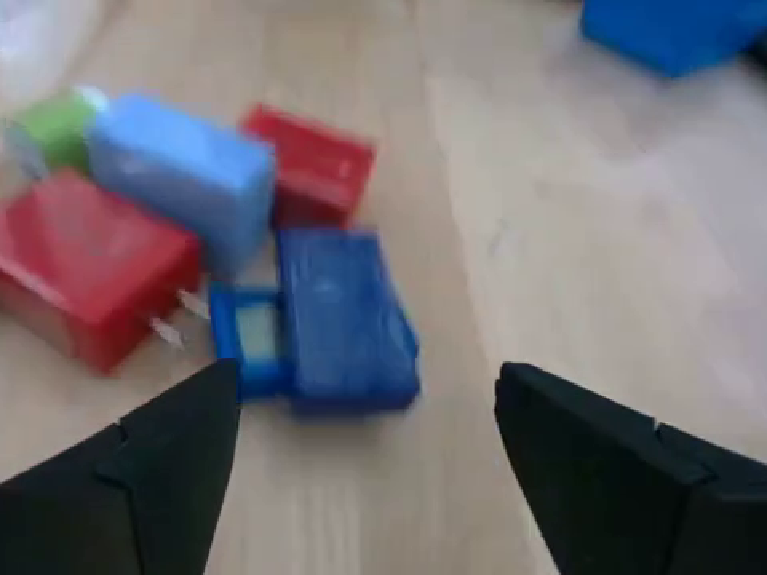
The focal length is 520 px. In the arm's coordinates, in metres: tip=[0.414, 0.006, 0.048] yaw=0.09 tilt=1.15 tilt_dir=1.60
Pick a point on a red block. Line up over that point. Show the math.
Red block: at (80, 262)
Where the gripper would land: (327, 484)
Offset right in the image ~ -0.077 m
Offset up in the image ~ 0.046 m
Image right, in the arm's axes = (cos(yaw), sin(yaw)) = (cos(0.09), sin(0.09)) = (0.996, 0.090)
Image up, in the arm's axes = (-sin(yaw), cos(yaw)) = (-0.090, 0.996)
Move = offset right * image right + offset up * image up = -0.077 * (0.996, 0.090) + 0.046 * (-0.090, 0.996) = (-0.081, 0.039) m
Goal = tip + move = (0.414, 0.006) + (-0.081, 0.039) = (0.333, 0.045) m
Distance to move = sqrt((-0.081)**2 + 0.039**2) = 0.090 m
Lined up before moving (within 0.02 m)? 0.090 >= 0.02, so no
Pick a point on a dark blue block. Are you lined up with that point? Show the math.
Dark blue block: at (350, 336)
Where the gripper would land: (327, 484)
Offset right in the image ~ 0.002 m
Offset up in the image ~ 0.029 m
Image right, in the arm's axes = (cos(yaw), sin(yaw)) = (cos(0.09), sin(0.09)) = (0.996, 0.090)
Image up, in the arm's axes = (-sin(yaw), cos(yaw)) = (-0.090, 0.996)
Move = offset right * image right + offset up * image up = 0.002 * (0.996, 0.090) + 0.029 * (-0.090, 0.996) = (-0.001, 0.029) m
Goal = tip + move = (0.414, 0.006) + (-0.001, 0.029) = (0.413, 0.035) m
Distance to move = sqrt((-0.001)**2 + 0.029**2) = 0.029 m
Lined up (within 0.02 m)? 0.029 >= 0.02, so no
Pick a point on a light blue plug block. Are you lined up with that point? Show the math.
Light blue plug block: at (173, 160)
Where the gripper would land: (327, 484)
Offset right in the image ~ -0.055 m
Offset up in the image ~ 0.077 m
Image right, in the arm's axes = (cos(yaw), sin(yaw)) = (cos(0.09), sin(0.09)) = (0.996, 0.090)
Image up, in the arm's axes = (-sin(yaw), cos(yaw)) = (-0.090, 0.996)
Move = offset right * image right + offset up * image up = -0.055 * (0.996, 0.090) + 0.077 * (-0.090, 0.996) = (-0.062, 0.072) m
Goal = tip + move = (0.414, 0.006) + (-0.062, 0.072) = (0.352, 0.078) m
Distance to move = sqrt((-0.062)**2 + 0.072**2) = 0.095 m
Lined up (within 0.02 m)? 0.095 >= 0.02, so no
